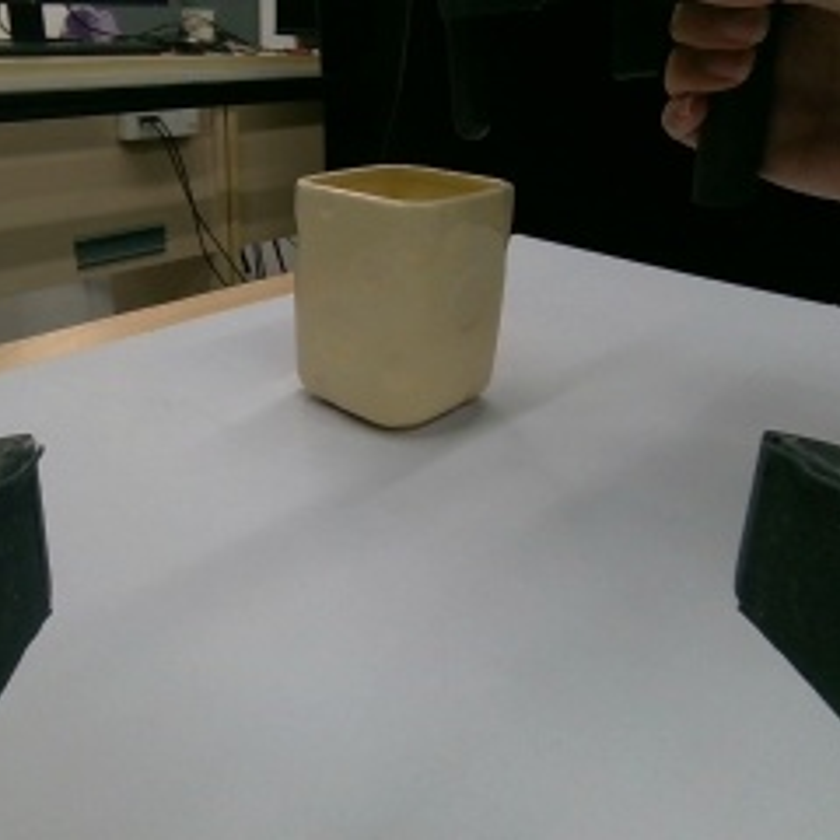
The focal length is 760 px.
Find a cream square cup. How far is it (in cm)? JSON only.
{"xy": [404, 225], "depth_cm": 31.6}
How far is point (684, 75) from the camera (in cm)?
28.4
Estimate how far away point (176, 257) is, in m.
1.694
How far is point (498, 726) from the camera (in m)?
0.212
